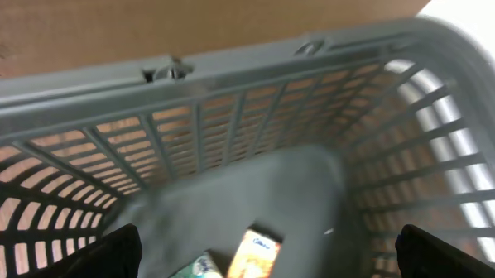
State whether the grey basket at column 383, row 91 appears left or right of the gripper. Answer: Right, as far as I can tell.
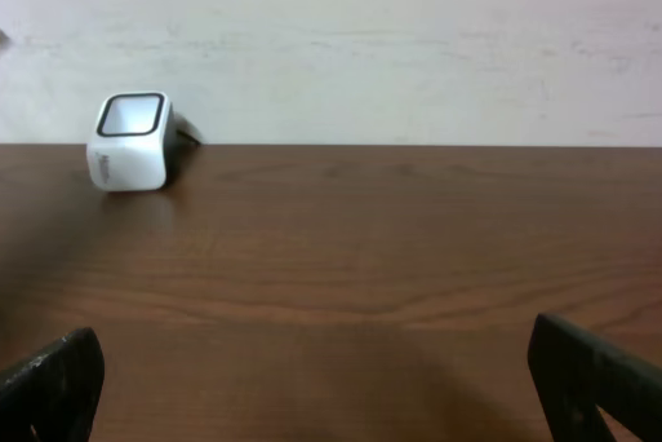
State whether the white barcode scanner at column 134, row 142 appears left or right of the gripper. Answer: Left, as far as I can tell.
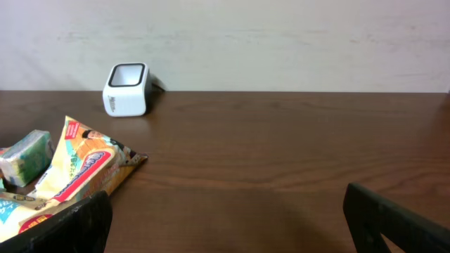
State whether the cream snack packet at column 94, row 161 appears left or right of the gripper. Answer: Left, as far as I can tell.
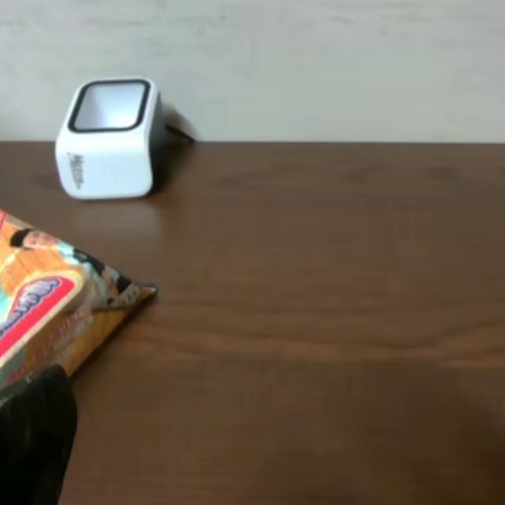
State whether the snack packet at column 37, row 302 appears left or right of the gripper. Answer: Left, as far as I can tell.
